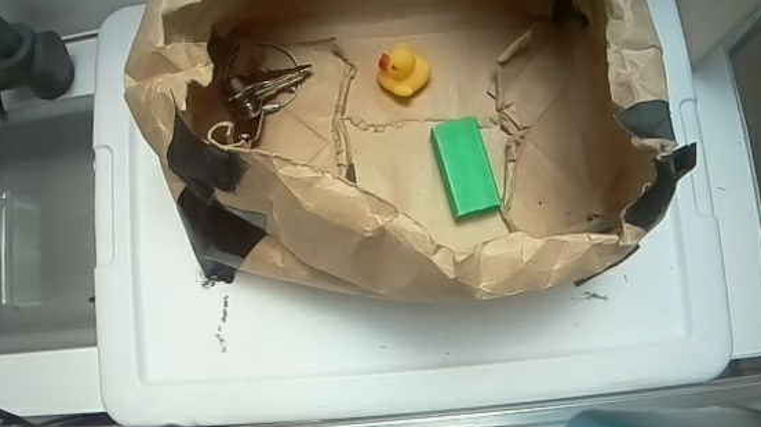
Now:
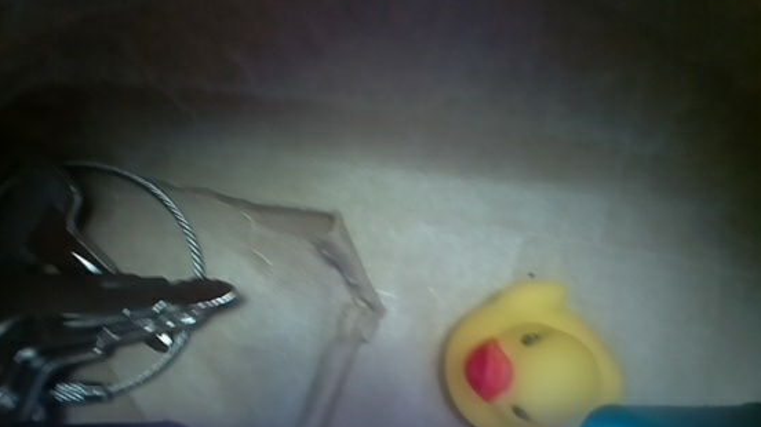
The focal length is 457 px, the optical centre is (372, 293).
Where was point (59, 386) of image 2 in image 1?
[265, 105]
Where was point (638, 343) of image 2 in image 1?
[441, 59]
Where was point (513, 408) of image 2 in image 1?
[392, 67]
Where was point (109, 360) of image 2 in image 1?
[277, 97]
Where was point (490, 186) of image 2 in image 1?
[381, 22]
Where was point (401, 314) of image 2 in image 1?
[362, 66]
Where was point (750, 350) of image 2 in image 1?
[484, 53]
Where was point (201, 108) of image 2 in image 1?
[288, 19]
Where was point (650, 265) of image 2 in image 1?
[440, 34]
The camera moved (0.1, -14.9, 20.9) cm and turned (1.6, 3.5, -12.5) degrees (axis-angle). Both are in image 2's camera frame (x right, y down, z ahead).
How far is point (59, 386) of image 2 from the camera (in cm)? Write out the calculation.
Match in image 1: (265, 105)
Lens distortion: too large to triangulate
Estimated depth ~ 8.7 cm
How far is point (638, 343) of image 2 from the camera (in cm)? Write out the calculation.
Match in image 1: (441, 59)
Lens distortion: too large to triangulate
Estimated depth ~ 9.9 cm
